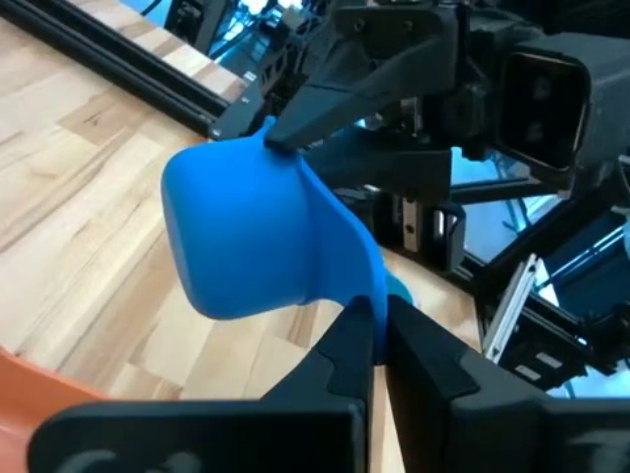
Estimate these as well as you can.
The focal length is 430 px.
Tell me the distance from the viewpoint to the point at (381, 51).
17.0 cm.
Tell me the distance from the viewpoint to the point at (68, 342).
30.3 cm.
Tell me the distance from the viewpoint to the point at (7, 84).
42.0 cm.
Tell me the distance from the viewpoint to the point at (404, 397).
8.1 cm.
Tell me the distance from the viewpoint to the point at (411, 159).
18.2 cm.
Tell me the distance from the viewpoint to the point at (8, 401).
24.1 cm.
